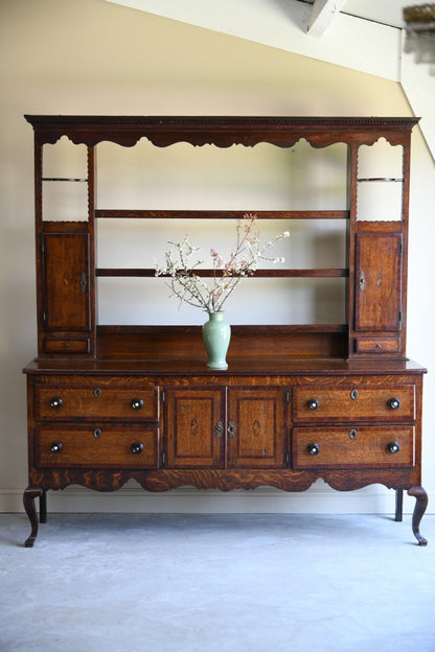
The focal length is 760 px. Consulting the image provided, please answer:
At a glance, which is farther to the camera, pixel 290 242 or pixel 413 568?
pixel 290 242

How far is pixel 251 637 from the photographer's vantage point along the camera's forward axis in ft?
9.79

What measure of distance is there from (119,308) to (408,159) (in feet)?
6.02

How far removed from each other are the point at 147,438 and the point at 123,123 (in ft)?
5.50

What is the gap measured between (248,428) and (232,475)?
256mm

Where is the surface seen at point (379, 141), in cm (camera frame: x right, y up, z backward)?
(94, 108, -445)

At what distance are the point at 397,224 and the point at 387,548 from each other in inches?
68.1

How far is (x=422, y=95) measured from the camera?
14.3ft

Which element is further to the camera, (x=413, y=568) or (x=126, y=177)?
(x=126, y=177)

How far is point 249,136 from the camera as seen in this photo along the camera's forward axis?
4.14 metres

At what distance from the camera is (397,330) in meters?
4.20

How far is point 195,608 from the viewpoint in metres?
3.23

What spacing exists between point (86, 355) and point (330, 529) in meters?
1.66

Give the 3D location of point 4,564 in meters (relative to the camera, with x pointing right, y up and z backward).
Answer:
(-1.03, -1.16, -3.71)

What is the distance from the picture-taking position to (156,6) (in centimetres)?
436

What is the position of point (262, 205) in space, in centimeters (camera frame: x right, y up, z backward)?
(27, 71, -445)

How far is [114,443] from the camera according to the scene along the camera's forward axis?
392 cm

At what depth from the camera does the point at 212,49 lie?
4391 millimetres

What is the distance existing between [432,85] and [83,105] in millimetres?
2004

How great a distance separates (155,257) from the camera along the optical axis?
14.6 ft
